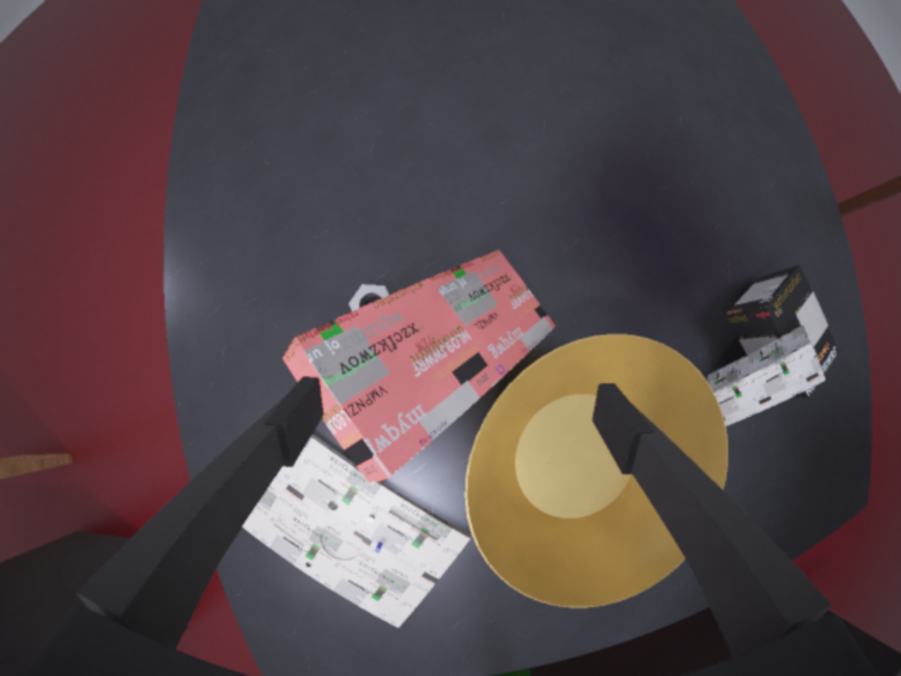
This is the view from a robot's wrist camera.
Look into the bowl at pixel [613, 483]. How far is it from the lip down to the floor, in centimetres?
9.4 cm
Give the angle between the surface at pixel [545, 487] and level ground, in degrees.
0°
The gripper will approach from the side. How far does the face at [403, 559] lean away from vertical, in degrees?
90°
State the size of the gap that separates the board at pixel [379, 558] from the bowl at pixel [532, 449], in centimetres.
5.4 cm
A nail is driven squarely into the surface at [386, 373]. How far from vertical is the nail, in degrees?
45°
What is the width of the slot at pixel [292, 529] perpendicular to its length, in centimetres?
2.0 cm
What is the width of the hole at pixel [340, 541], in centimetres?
4.6 cm
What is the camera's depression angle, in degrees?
86°
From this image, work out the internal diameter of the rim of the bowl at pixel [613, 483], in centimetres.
23.9 cm
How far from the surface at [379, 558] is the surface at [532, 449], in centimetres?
19.6 cm
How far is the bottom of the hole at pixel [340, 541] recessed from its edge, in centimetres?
0.4 cm
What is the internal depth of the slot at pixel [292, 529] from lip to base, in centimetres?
0.4 cm
